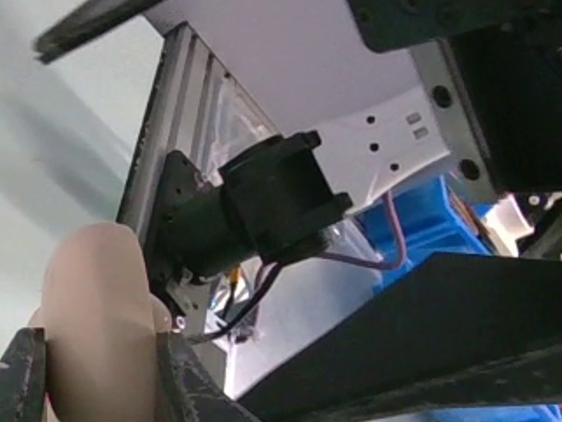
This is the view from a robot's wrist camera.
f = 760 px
Tell me if the surface at <100, 333> is beyond 6 centimetres from the camera. Reply YES or NO.
YES.
how much further back is the surface at <231, 105> compared to the surface at <167, 358>
Round it.
70 centimetres.
What's the 3D distance the surface at <53, 237> to the surface at <167, 358>? Round it.
40 centimetres.
Which one is farther, camera-wise: the surface at <552, 79> or the surface at <198, 375>?
The surface at <552, 79>.
